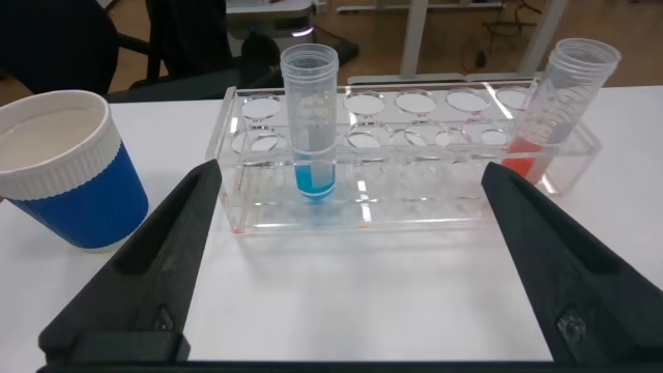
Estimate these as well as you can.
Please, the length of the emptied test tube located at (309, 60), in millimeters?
97 millimeters
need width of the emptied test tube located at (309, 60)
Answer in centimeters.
2.6 centimeters
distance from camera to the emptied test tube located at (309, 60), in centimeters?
18.2 centimeters
